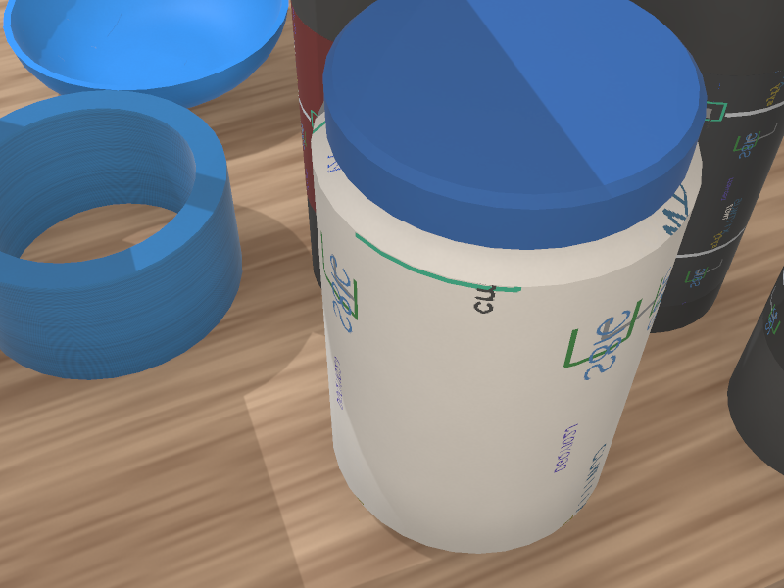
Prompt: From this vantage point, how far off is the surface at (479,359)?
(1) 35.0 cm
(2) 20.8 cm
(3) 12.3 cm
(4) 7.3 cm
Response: (2) 20.8 cm

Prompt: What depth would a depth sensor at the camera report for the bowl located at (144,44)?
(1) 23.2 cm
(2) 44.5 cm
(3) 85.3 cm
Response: (2) 44.5 cm

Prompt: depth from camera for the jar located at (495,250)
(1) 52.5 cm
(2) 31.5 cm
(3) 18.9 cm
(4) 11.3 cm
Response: (3) 18.9 cm

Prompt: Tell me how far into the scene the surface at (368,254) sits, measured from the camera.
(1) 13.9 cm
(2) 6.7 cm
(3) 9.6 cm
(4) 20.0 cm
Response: (4) 20.0 cm

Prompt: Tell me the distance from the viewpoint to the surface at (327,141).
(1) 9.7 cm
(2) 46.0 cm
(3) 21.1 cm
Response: (3) 21.1 cm

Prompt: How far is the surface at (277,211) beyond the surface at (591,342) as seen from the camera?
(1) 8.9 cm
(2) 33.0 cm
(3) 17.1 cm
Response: (3) 17.1 cm

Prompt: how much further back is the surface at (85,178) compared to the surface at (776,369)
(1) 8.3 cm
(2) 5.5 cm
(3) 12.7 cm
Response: (1) 8.3 cm

